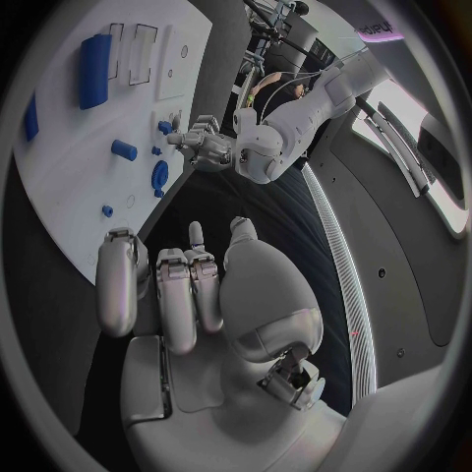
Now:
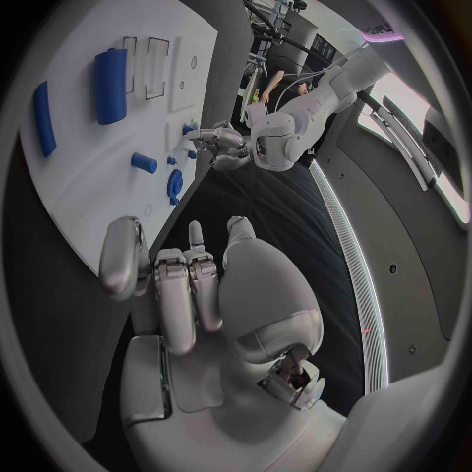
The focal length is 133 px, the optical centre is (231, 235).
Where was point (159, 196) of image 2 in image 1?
[143, 186]
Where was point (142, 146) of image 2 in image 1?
[124, 132]
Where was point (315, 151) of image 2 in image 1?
[308, 154]
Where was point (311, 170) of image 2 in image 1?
[303, 173]
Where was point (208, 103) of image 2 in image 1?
[200, 96]
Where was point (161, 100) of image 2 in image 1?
[147, 87]
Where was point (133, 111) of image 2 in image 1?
[116, 97]
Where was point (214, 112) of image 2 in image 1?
[206, 106]
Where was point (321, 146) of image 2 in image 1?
[314, 149]
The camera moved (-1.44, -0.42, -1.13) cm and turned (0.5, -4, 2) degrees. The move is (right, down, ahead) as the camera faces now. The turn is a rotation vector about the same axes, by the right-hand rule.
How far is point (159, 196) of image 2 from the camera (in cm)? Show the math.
Match in image 1: (143, 186)
Lens distortion: too large to triangulate
Estimated depth ≈ 25.7 cm
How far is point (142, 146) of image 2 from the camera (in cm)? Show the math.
Match in image 1: (124, 132)
Lens distortion: too large to triangulate
Estimated depth ≈ 15.1 cm
